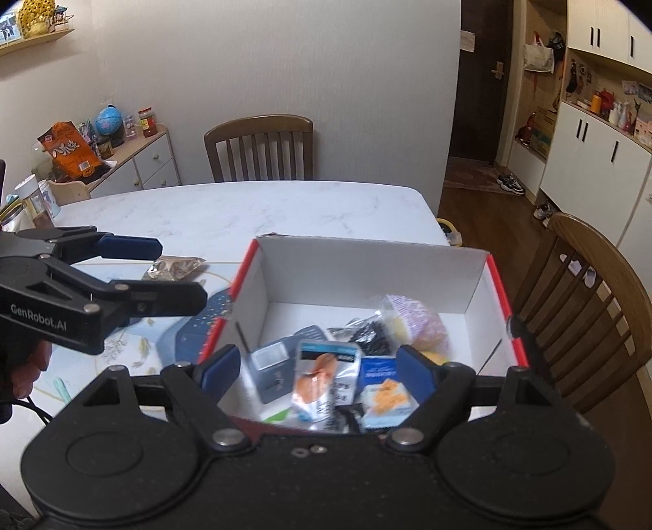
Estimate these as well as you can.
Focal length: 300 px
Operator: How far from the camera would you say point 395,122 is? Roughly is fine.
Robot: 45 inches
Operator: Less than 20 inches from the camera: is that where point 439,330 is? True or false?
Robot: true
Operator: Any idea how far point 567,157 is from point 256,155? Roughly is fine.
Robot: 84 inches
